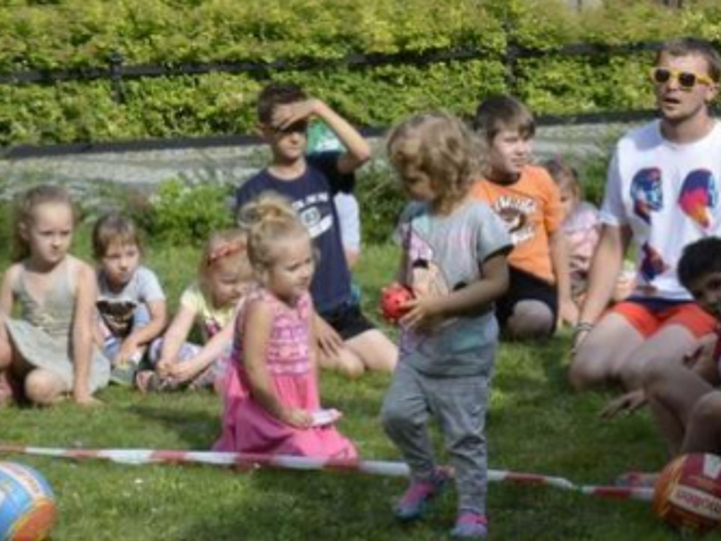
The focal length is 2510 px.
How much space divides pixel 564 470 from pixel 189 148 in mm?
5766

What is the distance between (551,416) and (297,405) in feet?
3.57

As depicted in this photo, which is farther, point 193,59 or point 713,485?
point 193,59

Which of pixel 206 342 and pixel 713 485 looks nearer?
pixel 713 485

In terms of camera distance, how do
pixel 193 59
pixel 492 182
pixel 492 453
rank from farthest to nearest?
pixel 193 59, pixel 492 182, pixel 492 453

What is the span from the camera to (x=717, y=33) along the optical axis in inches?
608

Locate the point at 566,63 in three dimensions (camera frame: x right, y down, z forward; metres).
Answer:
(1.26, -1.27, 15.31)

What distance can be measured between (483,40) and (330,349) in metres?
5.20

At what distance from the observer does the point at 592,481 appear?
8363 millimetres

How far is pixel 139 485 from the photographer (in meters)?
8.26

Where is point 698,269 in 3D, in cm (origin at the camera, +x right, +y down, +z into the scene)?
(114, 0, 842)

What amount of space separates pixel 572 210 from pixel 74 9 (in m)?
3.96

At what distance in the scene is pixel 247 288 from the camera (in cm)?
1010

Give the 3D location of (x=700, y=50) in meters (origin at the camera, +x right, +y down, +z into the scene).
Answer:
(1.26, -0.82, 9.29)

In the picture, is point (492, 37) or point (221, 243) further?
point (492, 37)

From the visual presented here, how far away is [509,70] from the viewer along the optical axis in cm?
1514

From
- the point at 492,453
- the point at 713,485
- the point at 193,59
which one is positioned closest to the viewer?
the point at 713,485

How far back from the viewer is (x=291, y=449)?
28.3 feet

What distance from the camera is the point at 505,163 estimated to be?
34.5 feet

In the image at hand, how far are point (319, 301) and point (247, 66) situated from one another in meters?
4.29

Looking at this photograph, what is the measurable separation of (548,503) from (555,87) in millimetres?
7578

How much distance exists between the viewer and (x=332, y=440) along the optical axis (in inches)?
342

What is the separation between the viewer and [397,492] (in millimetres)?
8155
